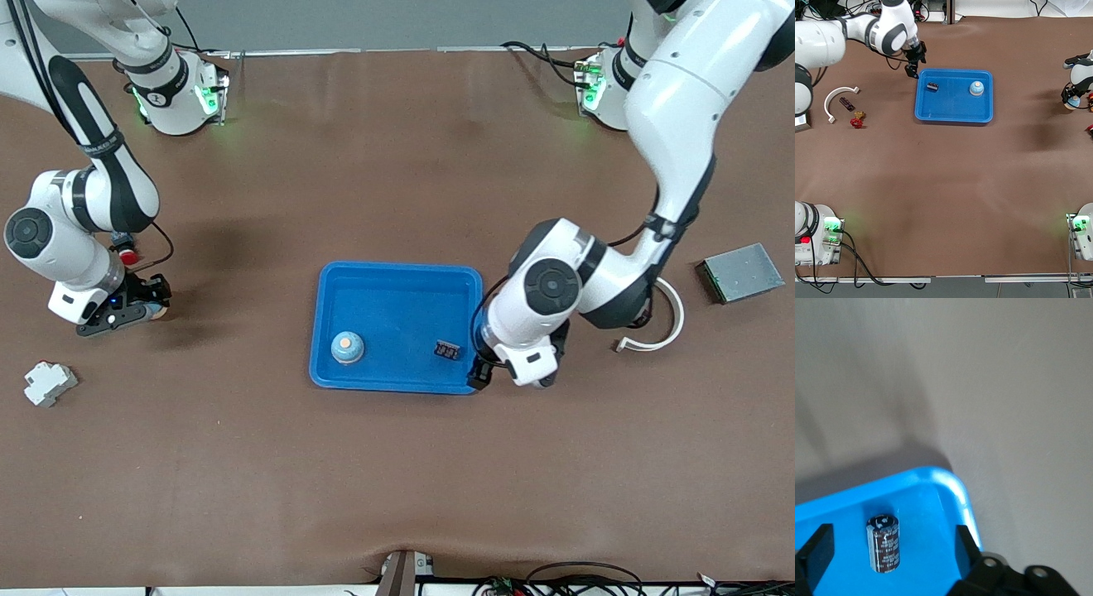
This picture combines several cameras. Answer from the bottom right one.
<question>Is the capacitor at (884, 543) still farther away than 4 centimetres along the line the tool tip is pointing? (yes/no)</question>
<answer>yes</answer>
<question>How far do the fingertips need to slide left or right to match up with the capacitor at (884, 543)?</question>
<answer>1.2 centimetres left</answer>
